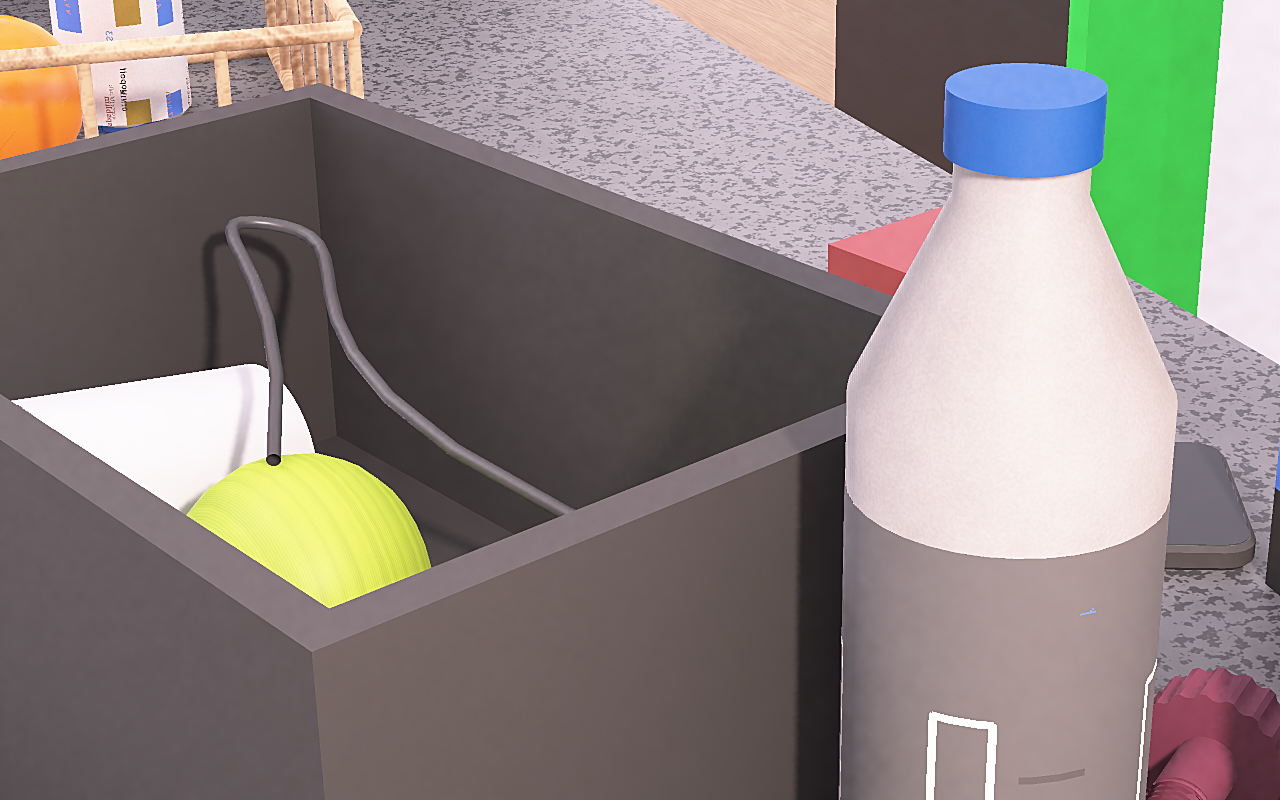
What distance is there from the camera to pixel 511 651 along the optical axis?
0.45 metres

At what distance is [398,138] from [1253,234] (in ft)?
5.47

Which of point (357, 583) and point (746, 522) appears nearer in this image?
point (746, 522)

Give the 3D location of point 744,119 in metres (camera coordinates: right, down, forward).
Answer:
(0.049, -0.132, 1.099)

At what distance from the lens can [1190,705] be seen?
55.8 cm

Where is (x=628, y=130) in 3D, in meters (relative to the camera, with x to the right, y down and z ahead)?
(-0.005, -0.125, 1.087)

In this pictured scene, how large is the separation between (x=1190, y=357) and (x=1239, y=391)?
0.105 feet

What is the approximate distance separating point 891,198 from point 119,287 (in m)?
0.39

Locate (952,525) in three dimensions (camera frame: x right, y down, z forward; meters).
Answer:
(0.059, 0.024, 0.442)

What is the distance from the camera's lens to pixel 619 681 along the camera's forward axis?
1.564 feet

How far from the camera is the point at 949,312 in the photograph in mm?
439

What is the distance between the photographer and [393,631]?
432 mm

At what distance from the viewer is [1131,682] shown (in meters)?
0.46

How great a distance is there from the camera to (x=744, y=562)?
19.33 inches

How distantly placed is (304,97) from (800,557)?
0.978 feet

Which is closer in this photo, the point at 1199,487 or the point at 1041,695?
the point at 1041,695

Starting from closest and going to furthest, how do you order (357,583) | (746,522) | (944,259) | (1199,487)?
1. (944,259)
2. (746,522)
3. (357,583)
4. (1199,487)

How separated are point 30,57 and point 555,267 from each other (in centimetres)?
30.4

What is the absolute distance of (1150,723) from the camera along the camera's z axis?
482 millimetres

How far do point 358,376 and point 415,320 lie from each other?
46 millimetres

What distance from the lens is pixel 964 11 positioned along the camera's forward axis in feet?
11.12

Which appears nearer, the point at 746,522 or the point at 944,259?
the point at 944,259

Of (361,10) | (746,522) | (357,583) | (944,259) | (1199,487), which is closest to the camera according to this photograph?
(944,259)
